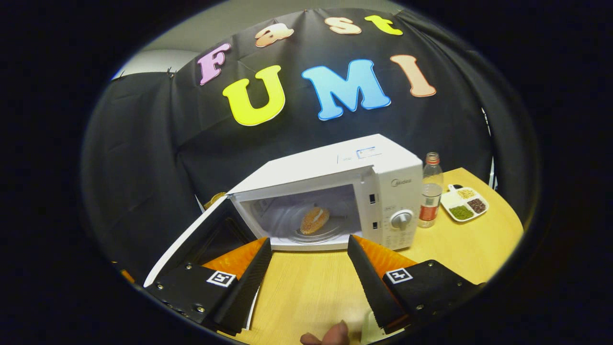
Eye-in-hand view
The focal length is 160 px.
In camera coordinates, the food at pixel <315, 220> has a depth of 43.3 centimetres.
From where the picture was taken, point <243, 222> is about 34.2 centimetres away.
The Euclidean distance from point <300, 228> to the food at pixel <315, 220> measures 5.3 centimetres.
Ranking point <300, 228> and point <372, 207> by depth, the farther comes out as point <300, 228>.
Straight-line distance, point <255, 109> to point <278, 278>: 74.0 centimetres.
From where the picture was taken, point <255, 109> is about 61.5 centimetres away.
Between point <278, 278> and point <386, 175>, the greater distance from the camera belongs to point <278, 278>.
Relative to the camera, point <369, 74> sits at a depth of 46.9 centimetres.
